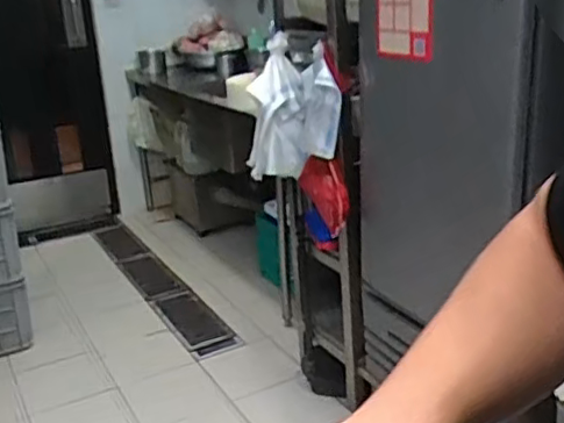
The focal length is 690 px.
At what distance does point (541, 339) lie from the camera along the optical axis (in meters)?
0.390

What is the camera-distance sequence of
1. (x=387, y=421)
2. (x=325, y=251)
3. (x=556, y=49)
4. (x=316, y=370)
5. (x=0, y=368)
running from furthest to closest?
(x=0, y=368) > (x=316, y=370) > (x=325, y=251) > (x=556, y=49) > (x=387, y=421)

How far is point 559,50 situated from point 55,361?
207.2cm

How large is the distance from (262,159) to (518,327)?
1.675 m

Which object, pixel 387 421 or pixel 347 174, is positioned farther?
pixel 347 174

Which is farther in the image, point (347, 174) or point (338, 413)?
point (338, 413)

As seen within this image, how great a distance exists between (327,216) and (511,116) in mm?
717

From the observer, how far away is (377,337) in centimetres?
199.5

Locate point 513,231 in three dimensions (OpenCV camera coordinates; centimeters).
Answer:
(15.1, 1.3, 44.6)

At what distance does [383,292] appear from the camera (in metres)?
2.108

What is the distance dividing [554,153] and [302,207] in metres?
1.035

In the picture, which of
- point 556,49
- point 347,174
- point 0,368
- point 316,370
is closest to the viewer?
point 556,49

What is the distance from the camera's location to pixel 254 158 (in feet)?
6.741

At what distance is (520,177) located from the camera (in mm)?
1380

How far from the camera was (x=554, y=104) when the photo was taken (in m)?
1.322

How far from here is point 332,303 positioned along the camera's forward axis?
93.42 inches

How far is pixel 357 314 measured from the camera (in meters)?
2.084

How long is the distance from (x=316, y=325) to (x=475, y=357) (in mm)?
2011

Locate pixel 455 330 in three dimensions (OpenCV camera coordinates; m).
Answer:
(0.100, 0.069, 0.396)

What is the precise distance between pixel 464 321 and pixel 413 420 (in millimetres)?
71

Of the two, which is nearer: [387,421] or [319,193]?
[387,421]

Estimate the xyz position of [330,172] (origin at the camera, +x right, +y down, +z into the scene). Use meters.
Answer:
(0.135, -0.108, 1.900)

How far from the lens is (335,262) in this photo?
2.168m
